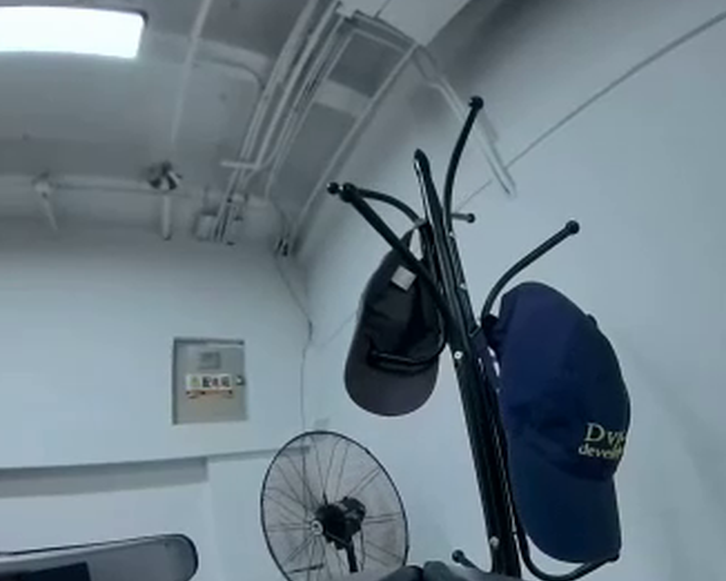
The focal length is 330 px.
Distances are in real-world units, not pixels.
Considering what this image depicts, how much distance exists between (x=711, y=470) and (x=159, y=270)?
10.179ft

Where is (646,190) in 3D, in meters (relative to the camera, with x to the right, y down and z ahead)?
(0.729, -0.321, 0.740)

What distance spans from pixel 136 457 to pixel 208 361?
0.78m

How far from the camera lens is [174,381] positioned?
6.914 feet

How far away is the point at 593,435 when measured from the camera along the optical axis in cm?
22.2

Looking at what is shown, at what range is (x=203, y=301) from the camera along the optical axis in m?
2.48

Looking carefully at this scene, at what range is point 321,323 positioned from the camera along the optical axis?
97.50 inches

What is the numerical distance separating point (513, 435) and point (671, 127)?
101.3 cm

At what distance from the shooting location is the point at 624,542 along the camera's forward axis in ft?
1.70

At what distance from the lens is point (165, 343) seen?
2.21 m

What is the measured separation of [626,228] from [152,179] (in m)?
2.33

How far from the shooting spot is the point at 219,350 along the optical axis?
2.34 meters

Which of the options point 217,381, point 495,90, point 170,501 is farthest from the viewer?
point 217,381

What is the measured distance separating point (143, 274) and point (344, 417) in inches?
71.15

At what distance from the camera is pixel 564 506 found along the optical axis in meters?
0.22

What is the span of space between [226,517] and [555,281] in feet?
7.29

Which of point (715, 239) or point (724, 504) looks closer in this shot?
point (724, 504)

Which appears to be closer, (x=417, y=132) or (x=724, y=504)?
(x=724, y=504)

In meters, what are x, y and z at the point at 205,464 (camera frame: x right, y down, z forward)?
(-1.069, 1.060, 1.939)

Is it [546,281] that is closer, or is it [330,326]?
[546,281]

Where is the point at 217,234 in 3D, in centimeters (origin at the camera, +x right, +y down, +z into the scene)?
(-116.0, -47.6, 274.8)

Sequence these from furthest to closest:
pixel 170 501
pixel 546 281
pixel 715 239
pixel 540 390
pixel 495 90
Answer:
pixel 170 501 → pixel 495 90 → pixel 546 281 → pixel 715 239 → pixel 540 390

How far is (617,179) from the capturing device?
82.4 cm
